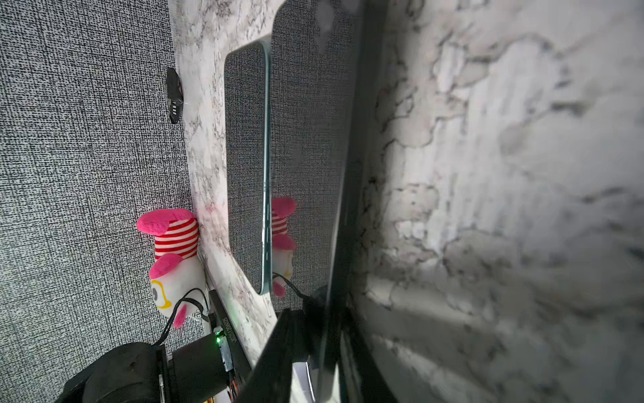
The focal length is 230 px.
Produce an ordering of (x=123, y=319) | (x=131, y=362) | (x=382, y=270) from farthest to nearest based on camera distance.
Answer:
(x=123, y=319) > (x=131, y=362) > (x=382, y=270)

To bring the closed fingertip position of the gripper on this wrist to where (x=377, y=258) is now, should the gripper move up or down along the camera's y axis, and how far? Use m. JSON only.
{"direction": "up", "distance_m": 0.029}

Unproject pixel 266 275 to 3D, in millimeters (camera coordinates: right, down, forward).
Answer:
(-29, 48, 141)

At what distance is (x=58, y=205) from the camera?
0.41m

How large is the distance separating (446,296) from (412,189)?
0.093 feet

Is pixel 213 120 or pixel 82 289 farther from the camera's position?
pixel 82 289

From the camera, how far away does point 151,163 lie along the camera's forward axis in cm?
47.6

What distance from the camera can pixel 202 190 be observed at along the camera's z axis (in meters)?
0.34

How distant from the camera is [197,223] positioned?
1.451ft

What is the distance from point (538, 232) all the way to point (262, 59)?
11.8 centimetres

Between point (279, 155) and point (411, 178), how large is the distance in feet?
0.20

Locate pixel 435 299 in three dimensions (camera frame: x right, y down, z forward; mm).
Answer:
(34, 28, 63)

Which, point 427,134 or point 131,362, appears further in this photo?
point 131,362

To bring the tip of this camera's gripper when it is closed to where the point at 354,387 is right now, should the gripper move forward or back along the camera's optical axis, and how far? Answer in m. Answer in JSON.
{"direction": "back", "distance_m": 0.034}

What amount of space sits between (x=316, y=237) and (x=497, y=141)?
0.06 meters

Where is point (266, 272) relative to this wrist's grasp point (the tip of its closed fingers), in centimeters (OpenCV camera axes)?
(-2.7, -0.5, 4.5)

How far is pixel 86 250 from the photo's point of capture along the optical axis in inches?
17.33

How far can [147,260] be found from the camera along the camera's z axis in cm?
50.2

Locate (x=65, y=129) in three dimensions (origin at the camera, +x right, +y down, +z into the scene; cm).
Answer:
(-43.6, -10.4, 39.6)

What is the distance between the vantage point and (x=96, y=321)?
1.543 feet

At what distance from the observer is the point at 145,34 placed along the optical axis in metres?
0.43

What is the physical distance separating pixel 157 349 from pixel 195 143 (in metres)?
0.26

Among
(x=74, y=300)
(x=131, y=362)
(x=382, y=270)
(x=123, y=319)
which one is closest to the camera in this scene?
(x=382, y=270)

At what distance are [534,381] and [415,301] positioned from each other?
0.03 meters

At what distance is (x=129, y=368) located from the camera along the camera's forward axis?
227 millimetres

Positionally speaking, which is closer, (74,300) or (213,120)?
(213,120)

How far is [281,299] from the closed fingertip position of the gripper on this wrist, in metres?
0.04
